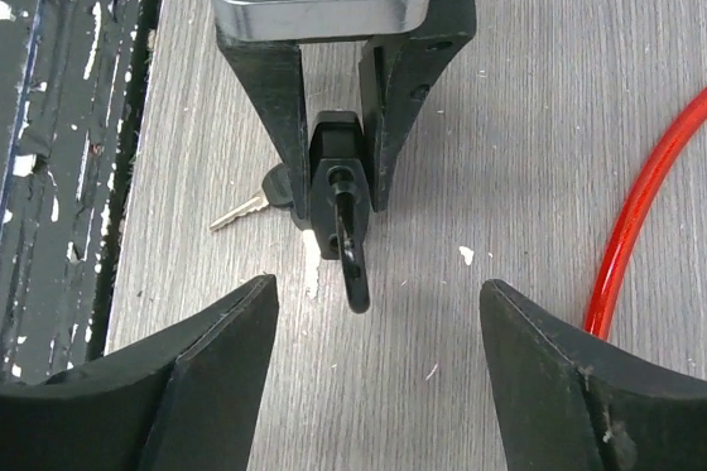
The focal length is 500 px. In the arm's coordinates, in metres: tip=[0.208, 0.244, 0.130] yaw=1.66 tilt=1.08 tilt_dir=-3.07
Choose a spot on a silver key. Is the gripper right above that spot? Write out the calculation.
Silver key: at (258, 201)
Where the gripper would land: (375, 295)
Gap right in the picture ≈ -0.064 m
Gap up in the picture ≈ 0.059 m
Picture right, in the arm's axes = (cos(yaw), sin(yaw)) = (cos(1.66), sin(1.66)) = (-0.089, 0.996)
Picture up, in the arm's axes = (-sin(yaw), cos(yaw)) = (-0.996, -0.089)
Move = gap right × picture right + gap up × picture up = -0.064 × (-0.089, 0.996) + 0.059 × (-0.996, -0.089) = (-0.053, -0.069) m
New position = tip + move = (0.208, 0.244) + (-0.053, -0.069) = (0.155, 0.175) m
Distance to move = √((-0.053)² + (-0.069)²) = 0.087 m
Lined up (within 0.02 m)? 0.087 ≥ 0.02, so no
